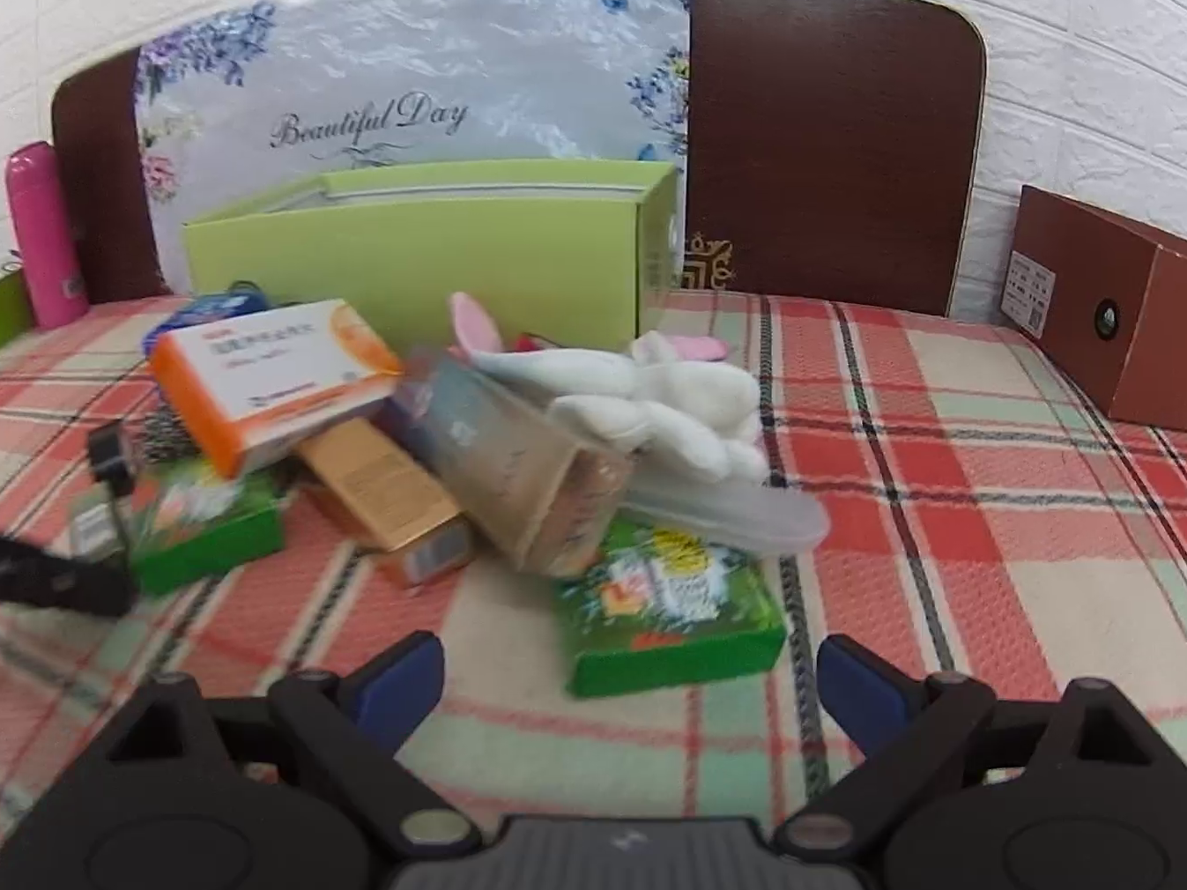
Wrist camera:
(1) If this image were projected onto a see-through screen, is the brown box @ 372,492 on the right or left for viewers on the projector's side?
Options: right | left
Solution: left
(2) Suppose the planner mirrors the frame horizontally. Which side, right or left, holds the brown box @ 372,492?
Options: right | left
Solution: right
